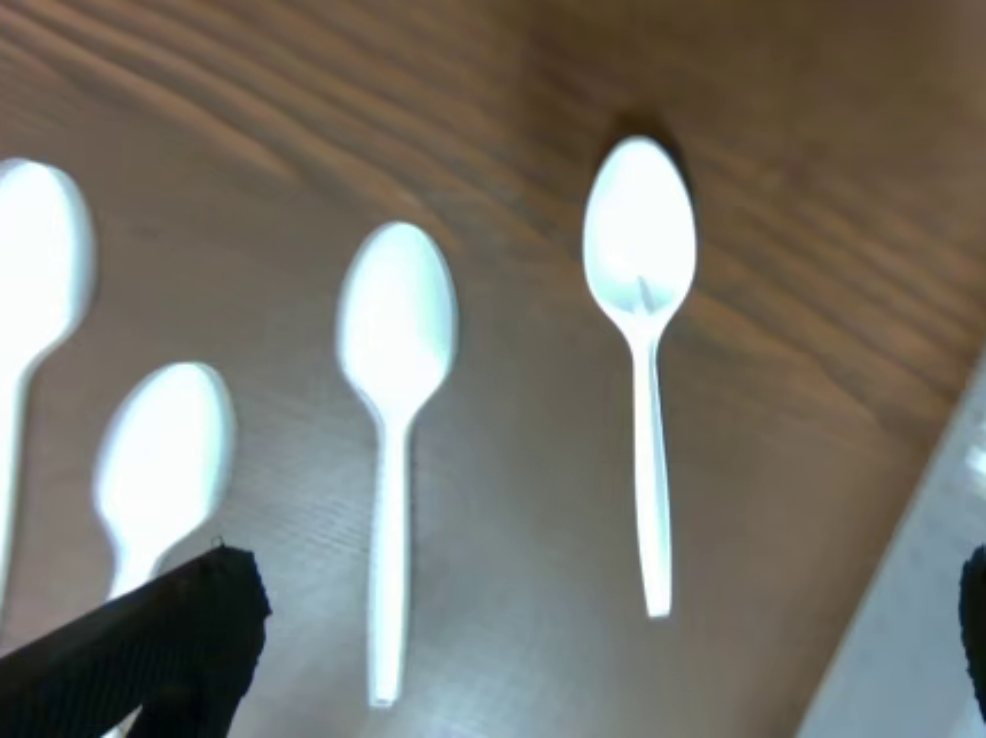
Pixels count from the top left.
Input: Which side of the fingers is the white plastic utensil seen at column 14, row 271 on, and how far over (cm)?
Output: Left 18.9 centimeters
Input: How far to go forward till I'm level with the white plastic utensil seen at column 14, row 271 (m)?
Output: 0.149 meters
